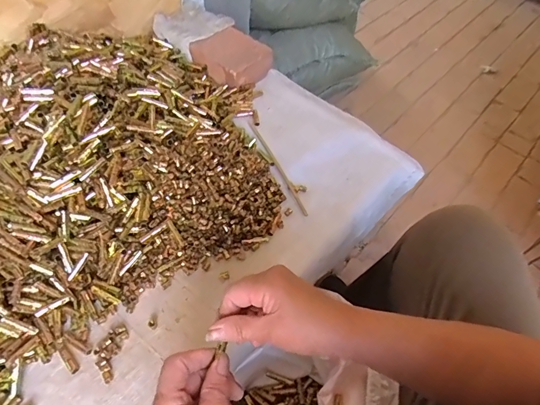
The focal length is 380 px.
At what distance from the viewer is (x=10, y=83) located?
0.521 m

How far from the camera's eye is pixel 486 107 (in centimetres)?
150.0

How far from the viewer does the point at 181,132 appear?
56.9 cm

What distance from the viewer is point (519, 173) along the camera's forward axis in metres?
1.376

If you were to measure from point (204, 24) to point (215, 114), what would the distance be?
232mm

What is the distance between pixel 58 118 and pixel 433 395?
52.0cm

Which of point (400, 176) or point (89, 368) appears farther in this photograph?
point (400, 176)

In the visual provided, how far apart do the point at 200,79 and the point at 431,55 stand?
4.405 feet

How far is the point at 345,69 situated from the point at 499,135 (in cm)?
75.0

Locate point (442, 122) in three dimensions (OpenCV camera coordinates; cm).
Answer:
(63.3, -29.4, 138.3)

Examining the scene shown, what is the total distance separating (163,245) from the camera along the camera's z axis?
0.509m

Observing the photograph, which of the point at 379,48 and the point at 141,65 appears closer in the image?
the point at 141,65

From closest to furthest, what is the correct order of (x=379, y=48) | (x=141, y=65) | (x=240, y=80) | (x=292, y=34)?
(x=141, y=65) → (x=240, y=80) → (x=292, y=34) → (x=379, y=48)

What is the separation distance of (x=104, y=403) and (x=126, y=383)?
0.027 metres

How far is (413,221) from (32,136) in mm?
1099

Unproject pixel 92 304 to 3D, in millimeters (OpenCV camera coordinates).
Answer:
(-221, 127, 469)

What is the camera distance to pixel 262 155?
0.624 metres

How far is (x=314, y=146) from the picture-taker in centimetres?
62.9

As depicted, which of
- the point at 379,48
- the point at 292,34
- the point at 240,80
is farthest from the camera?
the point at 379,48

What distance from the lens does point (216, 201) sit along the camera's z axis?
1.713ft

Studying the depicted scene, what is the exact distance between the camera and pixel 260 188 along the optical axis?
55.8cm

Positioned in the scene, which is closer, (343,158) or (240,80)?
(343,158)

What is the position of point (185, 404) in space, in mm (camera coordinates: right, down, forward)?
(-68, 163, 303)
